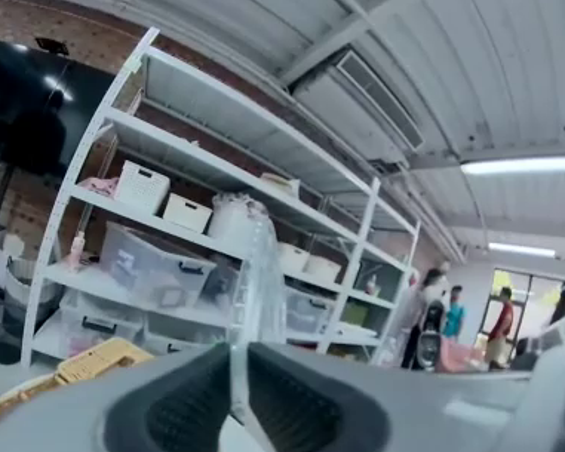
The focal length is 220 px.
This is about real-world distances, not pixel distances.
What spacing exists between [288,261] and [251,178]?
2.046ft

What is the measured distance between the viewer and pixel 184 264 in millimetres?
953

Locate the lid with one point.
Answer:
(260,286)

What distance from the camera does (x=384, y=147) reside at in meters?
2.336

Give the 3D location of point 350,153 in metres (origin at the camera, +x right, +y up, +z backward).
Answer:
(0.781, 0.811, -2.507)

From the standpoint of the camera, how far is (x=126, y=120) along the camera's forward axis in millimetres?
837

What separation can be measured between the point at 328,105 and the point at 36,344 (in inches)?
107.83

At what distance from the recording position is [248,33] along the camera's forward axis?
65.31 inches

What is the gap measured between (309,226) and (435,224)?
3.184 metres

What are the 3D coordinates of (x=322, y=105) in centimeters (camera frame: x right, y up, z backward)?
(40.8, 112.6, -202.3)

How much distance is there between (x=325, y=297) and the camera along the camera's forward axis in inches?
77.78

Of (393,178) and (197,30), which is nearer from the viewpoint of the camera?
(197,30)

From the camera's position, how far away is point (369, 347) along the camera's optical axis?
2.347m

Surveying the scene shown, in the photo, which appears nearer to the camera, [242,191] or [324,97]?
[242,191]

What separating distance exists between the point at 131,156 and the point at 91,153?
29.0cm

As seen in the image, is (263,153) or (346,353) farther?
(346,353)

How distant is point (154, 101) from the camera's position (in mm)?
1356

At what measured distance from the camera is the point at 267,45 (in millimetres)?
1767
